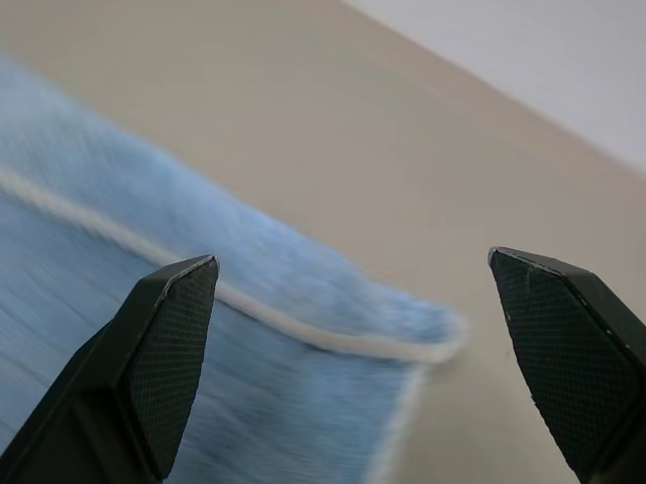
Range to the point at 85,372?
58 millimetres

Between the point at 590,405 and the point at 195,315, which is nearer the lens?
The point at 590,405

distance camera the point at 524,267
87 millimetres

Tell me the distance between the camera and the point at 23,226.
150 millimetres

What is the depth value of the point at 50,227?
153 millimetres

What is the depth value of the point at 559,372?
73 millimetres

